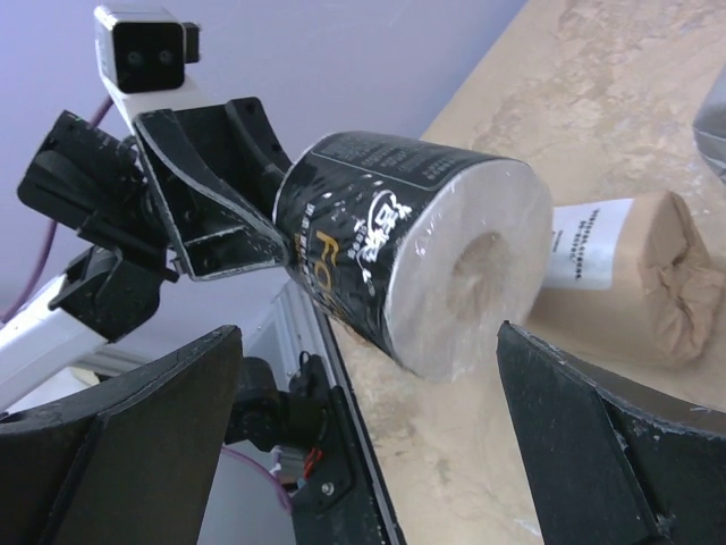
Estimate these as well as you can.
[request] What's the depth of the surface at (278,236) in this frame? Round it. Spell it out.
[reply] Twenty-one centimetres.
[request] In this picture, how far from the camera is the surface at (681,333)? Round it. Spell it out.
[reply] Twenty-six centimetres.
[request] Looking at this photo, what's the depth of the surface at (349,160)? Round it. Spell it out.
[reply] Nineteen centimetres.
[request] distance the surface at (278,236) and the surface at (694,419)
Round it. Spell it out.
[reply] Eighteen centimetres.
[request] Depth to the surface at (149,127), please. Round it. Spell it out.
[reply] Twenty-four centimetres.
